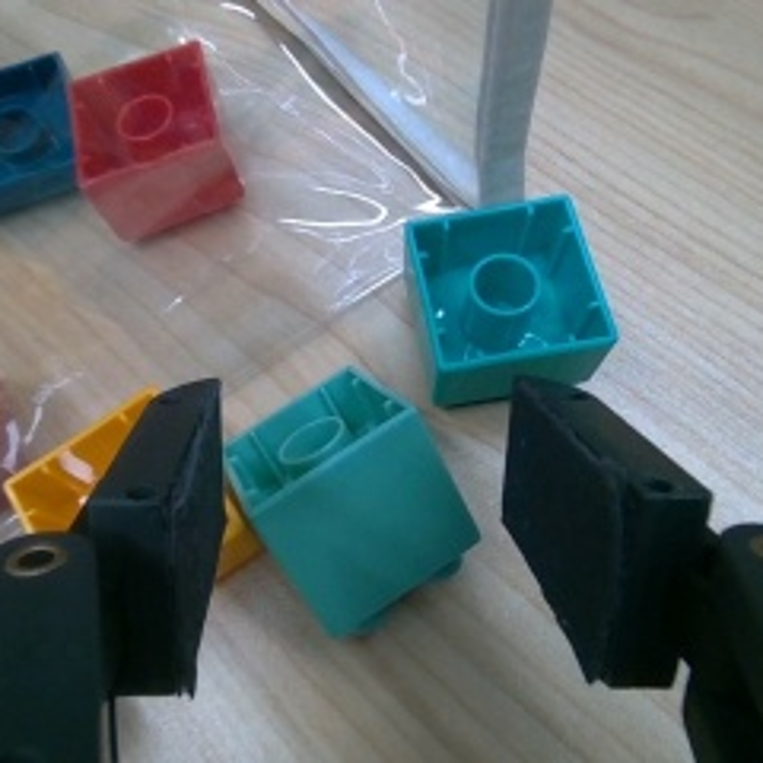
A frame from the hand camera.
Question: Verify: width of the red block at x=151, y=157 > 0.046 m?
A. Yes
B. No
Answer: B.

Question: What's the actual width across the teal block at x=338, y=475?
A. 0.07 m
B. 0.03 m
Answer: B.

Question: Between the red block at x=151, y=157 and the teal block at x=338, y=475, what's the distance?
A. 0.05 m
B. 0.08 m
Answer: B.

